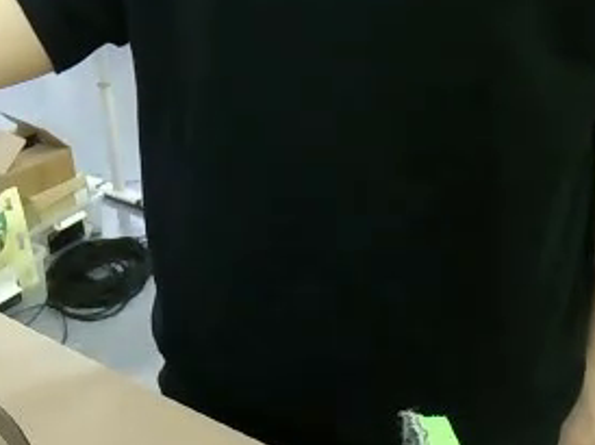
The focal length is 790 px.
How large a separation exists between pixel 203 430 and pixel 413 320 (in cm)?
15.3

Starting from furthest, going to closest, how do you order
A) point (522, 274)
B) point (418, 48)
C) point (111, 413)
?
point (111, 413)
point (522, 274)
point (418, 48)

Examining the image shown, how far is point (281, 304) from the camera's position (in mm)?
497

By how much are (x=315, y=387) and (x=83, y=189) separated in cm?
196.1

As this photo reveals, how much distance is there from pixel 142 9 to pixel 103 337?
5.345 feet

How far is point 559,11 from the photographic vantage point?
0.377 m

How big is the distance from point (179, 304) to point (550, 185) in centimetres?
28.0

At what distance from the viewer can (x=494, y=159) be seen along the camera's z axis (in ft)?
1.343

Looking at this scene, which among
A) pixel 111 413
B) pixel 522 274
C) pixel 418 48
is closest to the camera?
pixel 418 48

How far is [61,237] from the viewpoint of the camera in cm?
231.8

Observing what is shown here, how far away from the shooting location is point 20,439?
428 millimetres

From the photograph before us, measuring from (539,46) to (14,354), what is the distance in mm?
432

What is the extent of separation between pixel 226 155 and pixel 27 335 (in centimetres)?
24.6

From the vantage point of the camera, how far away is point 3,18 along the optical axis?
51.3cm

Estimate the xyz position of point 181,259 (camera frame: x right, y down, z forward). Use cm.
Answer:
(-8.0, 2.6, 54.1)

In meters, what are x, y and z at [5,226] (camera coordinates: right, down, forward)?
(-0.770, 0.007, 1.982)

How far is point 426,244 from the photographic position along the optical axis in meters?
0.440

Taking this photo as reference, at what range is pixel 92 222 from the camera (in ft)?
8.135

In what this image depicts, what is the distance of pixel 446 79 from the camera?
0.394 metres

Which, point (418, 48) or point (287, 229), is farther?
point (287, 229)

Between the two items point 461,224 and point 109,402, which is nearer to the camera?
point 461,224

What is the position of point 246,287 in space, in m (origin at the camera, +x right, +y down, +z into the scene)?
(-0.032, 0.042, 0.504)
